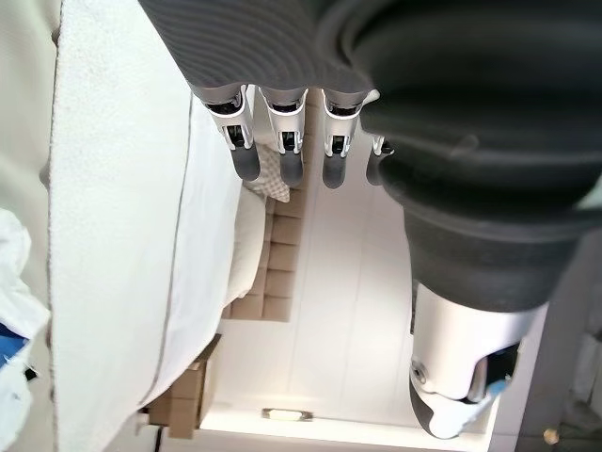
More than 1 inch between the camera and the spot at [578, 105]? (Y/N)

Y.

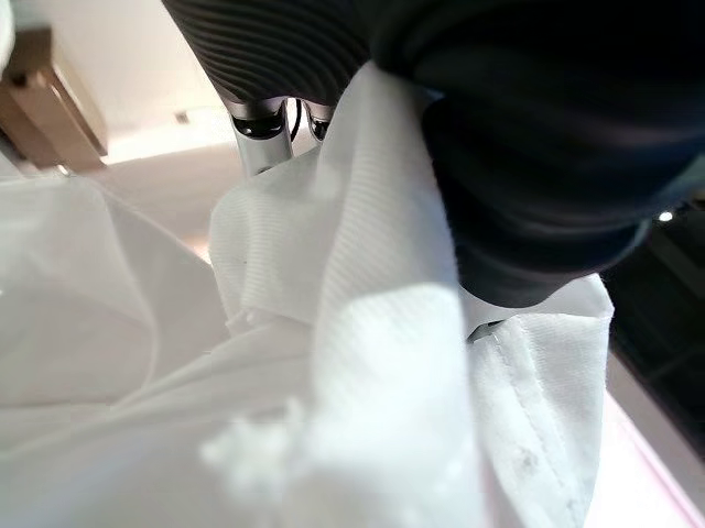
More than 2 inches between the camera and the spot at [583, 98]? (Y/N)

N.

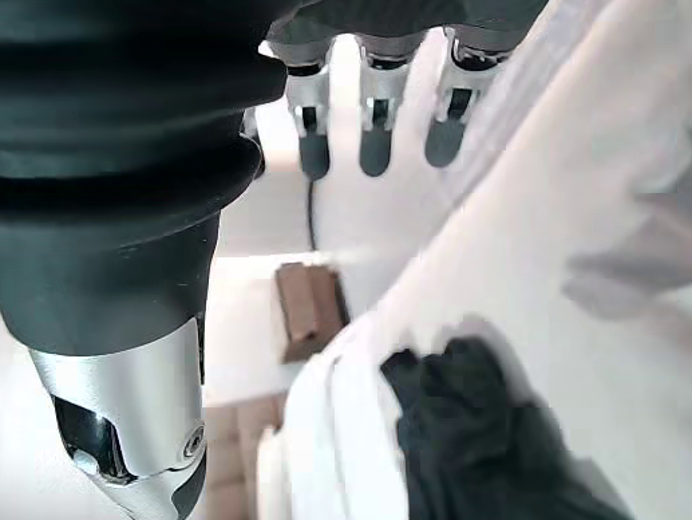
More than 1.5 inches between the camera and the spot at [171, 338]? (Y/N)

Y.

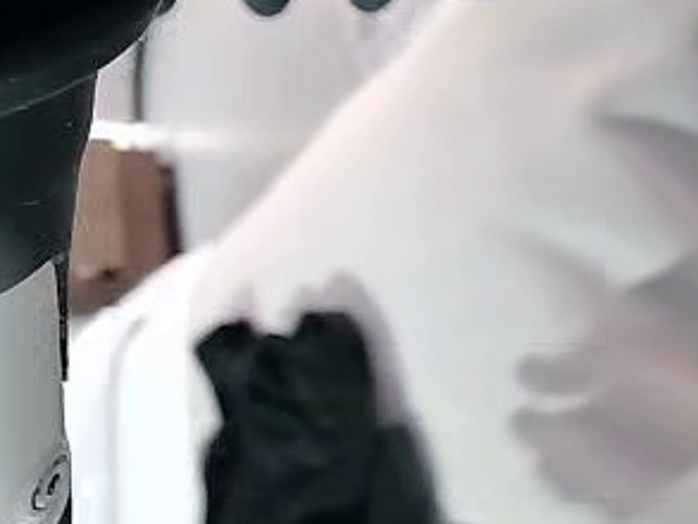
More than 6 inches between the camera and the spot at [51, 141]? (Y/N)

N.

